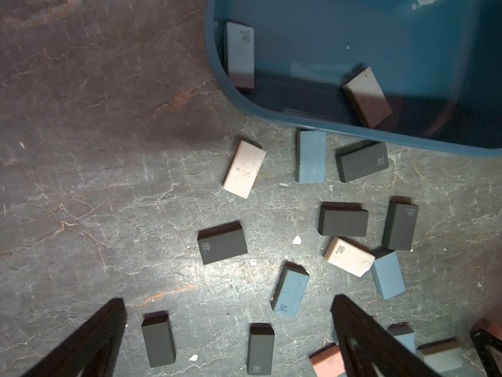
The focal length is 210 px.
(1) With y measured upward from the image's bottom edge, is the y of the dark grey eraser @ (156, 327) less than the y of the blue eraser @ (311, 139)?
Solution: yes
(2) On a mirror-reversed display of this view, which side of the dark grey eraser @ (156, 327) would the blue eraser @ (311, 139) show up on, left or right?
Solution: left
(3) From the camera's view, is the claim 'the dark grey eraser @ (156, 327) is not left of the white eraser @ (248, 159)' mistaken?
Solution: yes
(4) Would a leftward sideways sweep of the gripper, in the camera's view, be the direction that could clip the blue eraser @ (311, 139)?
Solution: no
